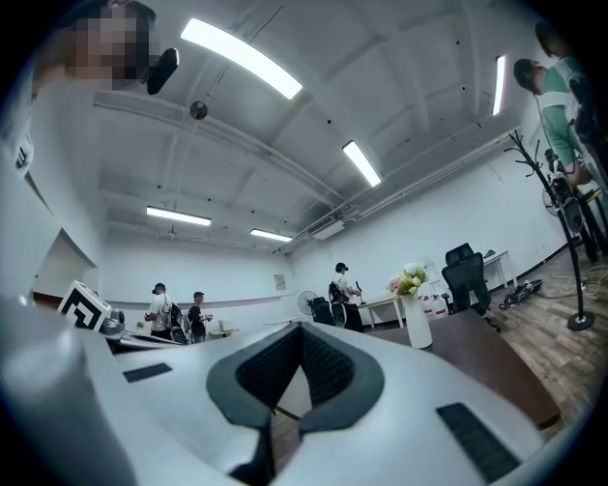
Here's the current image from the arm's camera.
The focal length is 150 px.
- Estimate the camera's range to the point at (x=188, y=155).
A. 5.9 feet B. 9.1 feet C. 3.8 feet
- A
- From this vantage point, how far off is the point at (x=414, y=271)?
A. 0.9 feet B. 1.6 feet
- B
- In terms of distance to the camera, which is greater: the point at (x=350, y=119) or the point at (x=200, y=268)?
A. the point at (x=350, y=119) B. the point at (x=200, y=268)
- B
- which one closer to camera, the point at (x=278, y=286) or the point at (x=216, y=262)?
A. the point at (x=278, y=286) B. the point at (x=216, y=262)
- B
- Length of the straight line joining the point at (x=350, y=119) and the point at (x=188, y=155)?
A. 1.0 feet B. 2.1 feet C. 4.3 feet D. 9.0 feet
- D
